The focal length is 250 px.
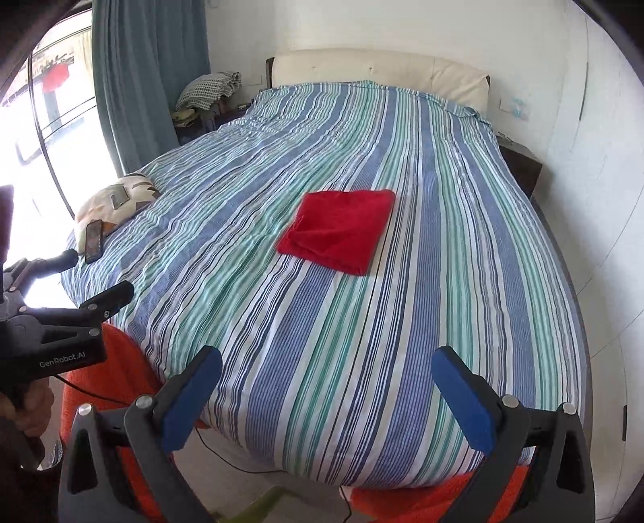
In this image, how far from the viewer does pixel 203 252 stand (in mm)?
509

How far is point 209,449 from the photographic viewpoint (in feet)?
2.005

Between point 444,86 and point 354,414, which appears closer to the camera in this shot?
point 354,414

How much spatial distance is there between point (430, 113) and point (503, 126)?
78.3 centimetres

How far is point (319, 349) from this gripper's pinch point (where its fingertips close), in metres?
0.240

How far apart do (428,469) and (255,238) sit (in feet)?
1.788

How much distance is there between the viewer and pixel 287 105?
4.462 feet

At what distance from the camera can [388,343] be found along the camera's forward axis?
0.360 meters

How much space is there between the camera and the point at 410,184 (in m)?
0.666

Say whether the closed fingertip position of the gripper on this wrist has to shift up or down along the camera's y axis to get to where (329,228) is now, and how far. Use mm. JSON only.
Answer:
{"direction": "up", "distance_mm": 132}

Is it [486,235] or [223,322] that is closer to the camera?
[223,322]

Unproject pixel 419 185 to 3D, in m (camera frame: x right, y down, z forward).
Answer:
(0.283, -0.273, 0.665)

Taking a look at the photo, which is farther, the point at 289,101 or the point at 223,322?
the point at 289,101

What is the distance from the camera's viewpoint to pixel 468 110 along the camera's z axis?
1135 millimetres

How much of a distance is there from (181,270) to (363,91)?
1533mm

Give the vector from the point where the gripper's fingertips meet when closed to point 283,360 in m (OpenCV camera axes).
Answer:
(-0.061, 0.087, 0.219)

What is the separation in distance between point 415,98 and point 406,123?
32.7cm

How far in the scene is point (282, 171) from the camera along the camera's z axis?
2.474 feet

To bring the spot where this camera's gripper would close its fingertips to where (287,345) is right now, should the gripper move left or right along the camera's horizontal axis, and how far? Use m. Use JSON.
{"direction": "left", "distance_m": 0.056}

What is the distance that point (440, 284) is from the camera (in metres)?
0.432

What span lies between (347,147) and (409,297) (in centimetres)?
77.7

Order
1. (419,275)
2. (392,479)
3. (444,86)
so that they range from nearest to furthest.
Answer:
(392,479) < (419,275) < (444,86)

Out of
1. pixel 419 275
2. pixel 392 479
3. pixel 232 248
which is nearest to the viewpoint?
pixel 392 479

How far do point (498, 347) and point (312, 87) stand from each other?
5.991 feet

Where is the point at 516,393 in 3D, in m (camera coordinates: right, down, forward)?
(0.309, 0.188, 0.276)

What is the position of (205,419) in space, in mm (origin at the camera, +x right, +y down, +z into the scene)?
(-214, 257, 353)

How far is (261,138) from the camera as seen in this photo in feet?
3.435
